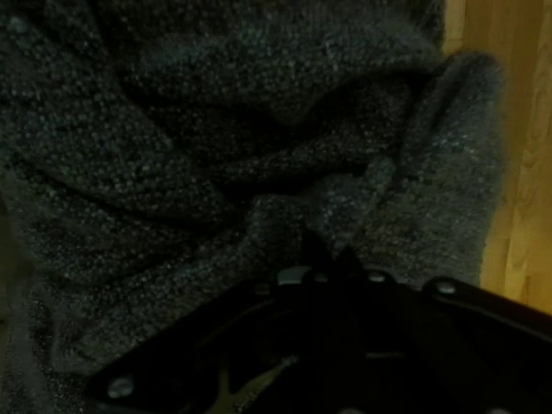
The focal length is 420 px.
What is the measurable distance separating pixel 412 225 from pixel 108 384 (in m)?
0.129

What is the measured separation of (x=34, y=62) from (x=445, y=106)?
0.550 feet

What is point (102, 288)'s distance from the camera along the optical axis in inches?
7.03

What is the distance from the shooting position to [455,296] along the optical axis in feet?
0.390

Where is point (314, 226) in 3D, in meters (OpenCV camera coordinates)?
(0.014, 0.008, 0.163)

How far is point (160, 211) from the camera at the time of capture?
17.5 centimetres

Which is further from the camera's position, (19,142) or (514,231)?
(514,231)

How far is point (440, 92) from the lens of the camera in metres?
0.196

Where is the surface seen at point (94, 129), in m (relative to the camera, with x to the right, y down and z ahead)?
(-0.070, -0.030, 0.159)

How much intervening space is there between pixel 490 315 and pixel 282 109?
10.2cm

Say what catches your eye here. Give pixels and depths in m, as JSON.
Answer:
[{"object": "blanket", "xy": [202, 144], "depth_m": 0.173}]

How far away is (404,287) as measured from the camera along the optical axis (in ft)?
0.413

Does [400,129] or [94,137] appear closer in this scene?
[94,137]

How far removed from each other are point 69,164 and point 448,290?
0.140 meters

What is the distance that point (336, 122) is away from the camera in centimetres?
19.3

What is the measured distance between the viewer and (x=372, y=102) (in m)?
0.194

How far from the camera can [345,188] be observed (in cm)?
16.6
